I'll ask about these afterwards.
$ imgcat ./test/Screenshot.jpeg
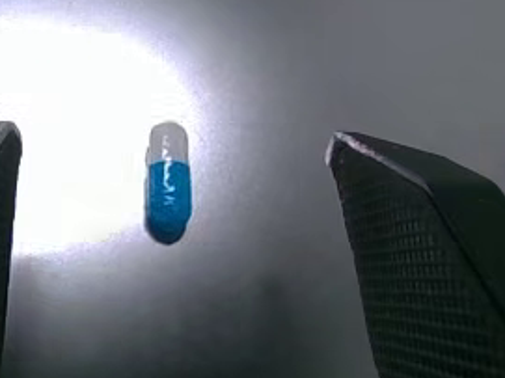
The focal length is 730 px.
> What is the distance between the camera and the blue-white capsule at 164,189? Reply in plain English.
Measured from the camera, the blue-white capsule at 164,189 is 0.13 meters away.
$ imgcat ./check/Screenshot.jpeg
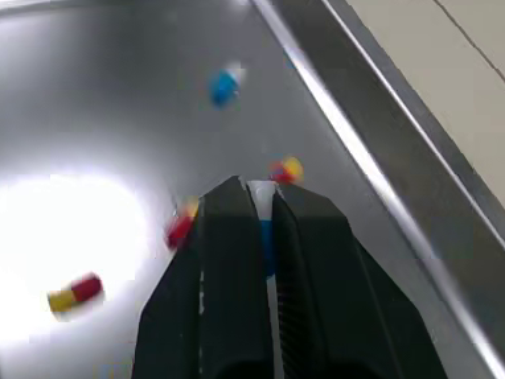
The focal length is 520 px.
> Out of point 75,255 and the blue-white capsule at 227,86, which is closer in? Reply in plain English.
In the depth comparison of point 75,255 and the blue-white capsule at 227,86, the closer one is point 75,255.
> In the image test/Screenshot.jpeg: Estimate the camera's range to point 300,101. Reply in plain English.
The distance from the camera to point 300,101 comes out to 0.14 meters.
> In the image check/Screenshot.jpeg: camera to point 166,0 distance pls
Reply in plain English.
The estimated depth of point 166,0 from the camera is 0.25 meters.
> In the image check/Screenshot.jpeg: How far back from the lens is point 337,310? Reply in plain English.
In camera coordinates, point 337,310 has a depth of 0.07 meters.
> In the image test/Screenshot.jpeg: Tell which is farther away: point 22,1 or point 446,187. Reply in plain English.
Checking point 22,1 against point 446,187, the farther from the camera turns out to be point 22,1.
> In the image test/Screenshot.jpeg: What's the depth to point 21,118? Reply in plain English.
The image puts point 21,118 at a depth of 0.13 meters.
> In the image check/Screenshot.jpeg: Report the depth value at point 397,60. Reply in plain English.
The estimated depth of point 397,60 from the camera is 0.27 meters.
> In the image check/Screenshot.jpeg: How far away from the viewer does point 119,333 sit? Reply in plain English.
The distance from the camera to point 119,333 comes out to 0.17 meters.
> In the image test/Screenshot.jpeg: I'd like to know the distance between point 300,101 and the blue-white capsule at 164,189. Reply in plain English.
Measured point to point, point 300,101 and the blue-white capsule at 164,189 are 0.03 meters apart.
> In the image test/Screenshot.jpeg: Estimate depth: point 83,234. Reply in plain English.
Measured from the camera, point 83,234 is 0.12 meters away.
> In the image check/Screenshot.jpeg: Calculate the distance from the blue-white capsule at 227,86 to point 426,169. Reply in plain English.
From the blue-white capsule at 227,86 to point 426,169 it is 0.09 meters.
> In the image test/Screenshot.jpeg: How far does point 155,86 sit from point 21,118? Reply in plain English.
Between point 21,118 and point 155,86, the distance is 0.03 meters.
